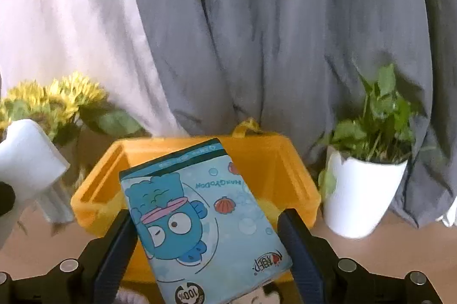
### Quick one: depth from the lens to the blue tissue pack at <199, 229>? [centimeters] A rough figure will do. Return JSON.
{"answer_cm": 10}

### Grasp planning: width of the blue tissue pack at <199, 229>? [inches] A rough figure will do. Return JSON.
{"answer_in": 2}

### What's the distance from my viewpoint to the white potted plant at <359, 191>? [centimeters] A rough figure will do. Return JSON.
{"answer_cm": 33}

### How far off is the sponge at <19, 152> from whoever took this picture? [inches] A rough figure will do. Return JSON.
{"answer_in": 5}

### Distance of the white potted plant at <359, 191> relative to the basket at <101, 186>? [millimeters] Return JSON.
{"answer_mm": 364}

